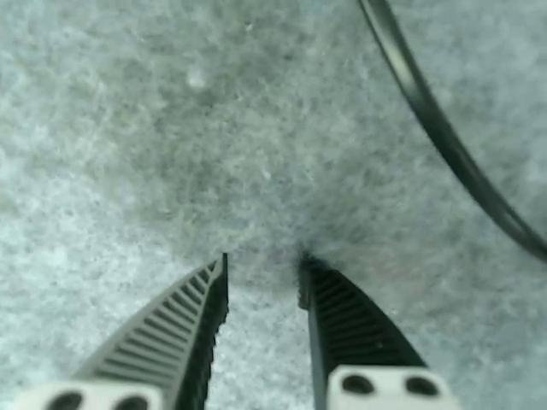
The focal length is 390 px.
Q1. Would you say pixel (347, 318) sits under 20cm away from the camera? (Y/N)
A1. Y.

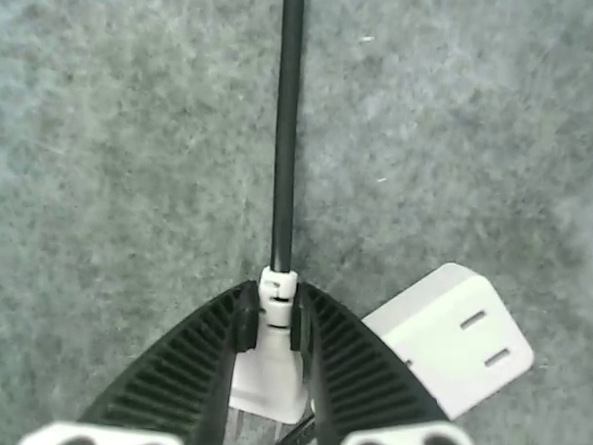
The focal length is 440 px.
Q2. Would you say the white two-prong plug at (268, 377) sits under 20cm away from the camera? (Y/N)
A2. Y.

